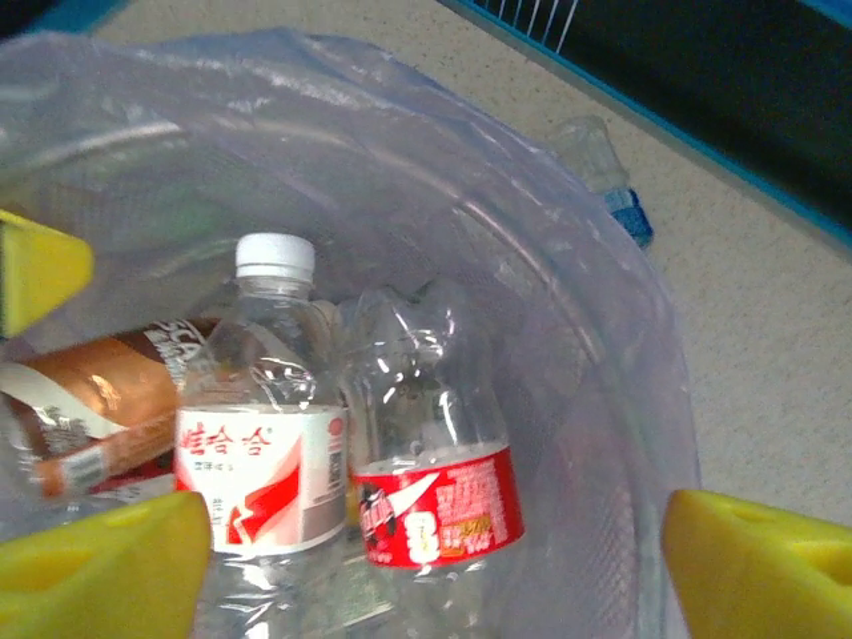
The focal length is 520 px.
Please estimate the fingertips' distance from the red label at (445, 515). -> 8.8cm
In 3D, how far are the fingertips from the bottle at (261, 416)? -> 11.1cm
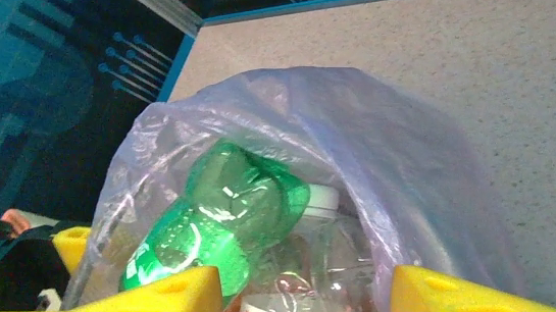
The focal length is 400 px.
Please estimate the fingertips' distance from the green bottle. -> 10.3cm
